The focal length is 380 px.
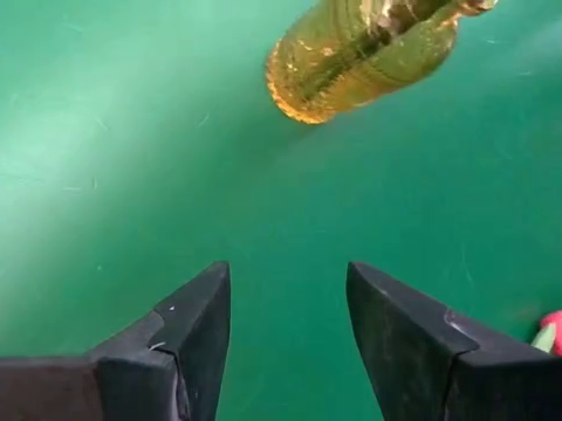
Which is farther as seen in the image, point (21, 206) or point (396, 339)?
point (21, 206)

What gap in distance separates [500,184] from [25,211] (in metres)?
0.370

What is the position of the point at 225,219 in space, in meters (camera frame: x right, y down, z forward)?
(-0.034, 0.005, 0.231)

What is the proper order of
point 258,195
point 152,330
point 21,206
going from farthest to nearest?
point 258,195, point 21,206, point 152,330

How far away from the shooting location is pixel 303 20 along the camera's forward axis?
210 millimetres

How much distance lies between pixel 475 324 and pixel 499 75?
36.3 cm

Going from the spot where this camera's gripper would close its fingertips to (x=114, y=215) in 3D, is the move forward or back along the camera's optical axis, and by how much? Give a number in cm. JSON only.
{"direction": "forward", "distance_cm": 9.1}

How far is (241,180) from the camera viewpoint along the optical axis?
0.237 m

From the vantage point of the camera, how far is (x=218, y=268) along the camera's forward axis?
100 millimetres

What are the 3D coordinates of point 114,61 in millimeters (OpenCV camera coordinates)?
(-93, -83, 204)

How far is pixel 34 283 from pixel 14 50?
11.9 cm

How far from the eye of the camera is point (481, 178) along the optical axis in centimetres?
34.3

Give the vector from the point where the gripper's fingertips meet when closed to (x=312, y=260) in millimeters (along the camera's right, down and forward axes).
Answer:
(18, 14, 149)

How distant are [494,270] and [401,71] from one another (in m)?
0.242

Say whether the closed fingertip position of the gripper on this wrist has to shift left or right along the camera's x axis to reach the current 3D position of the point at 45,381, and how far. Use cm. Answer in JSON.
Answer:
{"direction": "left", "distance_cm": 2.5}

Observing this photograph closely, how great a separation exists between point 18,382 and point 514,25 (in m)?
0.463

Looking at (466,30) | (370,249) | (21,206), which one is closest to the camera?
(21,206)

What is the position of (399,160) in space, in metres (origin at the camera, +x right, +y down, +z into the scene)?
(0.091, -0.038, 0.300)

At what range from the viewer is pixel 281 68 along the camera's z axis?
231 mm

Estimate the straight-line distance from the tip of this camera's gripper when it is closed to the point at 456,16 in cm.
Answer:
13.5

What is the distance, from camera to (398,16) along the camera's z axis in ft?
0.550

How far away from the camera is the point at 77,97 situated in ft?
0.640

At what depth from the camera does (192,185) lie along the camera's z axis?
0.222 m

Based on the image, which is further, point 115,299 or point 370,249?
point 370,249

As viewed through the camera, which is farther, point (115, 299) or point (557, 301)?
point (557, 301)

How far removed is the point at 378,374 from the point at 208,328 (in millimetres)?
41

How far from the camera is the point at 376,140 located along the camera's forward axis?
289mm
